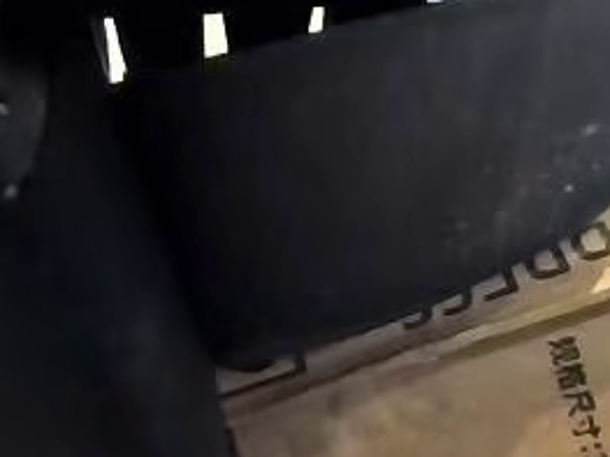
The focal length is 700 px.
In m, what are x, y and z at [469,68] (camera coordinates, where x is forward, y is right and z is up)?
(0.077, 0.017, 0.017)

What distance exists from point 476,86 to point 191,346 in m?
0.04

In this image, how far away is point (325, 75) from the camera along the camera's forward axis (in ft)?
0.25

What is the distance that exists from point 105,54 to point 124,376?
3.2 cm

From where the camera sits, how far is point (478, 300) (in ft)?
0.25

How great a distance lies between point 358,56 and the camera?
0.08 m

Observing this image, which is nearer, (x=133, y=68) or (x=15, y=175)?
(x=15, y=175)

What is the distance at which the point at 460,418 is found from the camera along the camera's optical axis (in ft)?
0.27

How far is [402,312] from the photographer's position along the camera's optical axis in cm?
7.8

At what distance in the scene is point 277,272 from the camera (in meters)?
0.07

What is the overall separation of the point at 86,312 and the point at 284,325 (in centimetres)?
2.0

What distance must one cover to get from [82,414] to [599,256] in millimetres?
64

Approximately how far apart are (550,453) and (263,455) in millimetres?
32

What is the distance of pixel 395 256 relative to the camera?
0.257 feet

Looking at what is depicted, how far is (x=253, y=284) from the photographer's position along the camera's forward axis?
0.07 metres

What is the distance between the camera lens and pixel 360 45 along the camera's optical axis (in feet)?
0.25

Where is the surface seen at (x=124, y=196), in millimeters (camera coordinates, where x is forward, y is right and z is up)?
(68, -18, 3)

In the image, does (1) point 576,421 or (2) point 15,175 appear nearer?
(2) point 15,175

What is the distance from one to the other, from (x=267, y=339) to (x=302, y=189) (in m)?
0.02

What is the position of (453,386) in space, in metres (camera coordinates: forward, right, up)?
(0.080, 0.016, -0.018)
